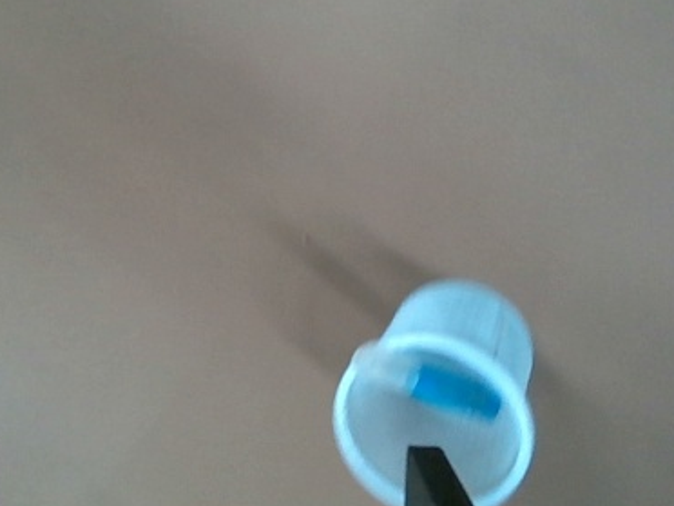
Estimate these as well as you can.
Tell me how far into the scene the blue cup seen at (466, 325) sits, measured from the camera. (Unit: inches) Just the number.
14.0

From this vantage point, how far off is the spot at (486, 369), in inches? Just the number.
12.6

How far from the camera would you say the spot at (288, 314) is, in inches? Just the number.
17.6

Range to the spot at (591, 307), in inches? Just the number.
15.4

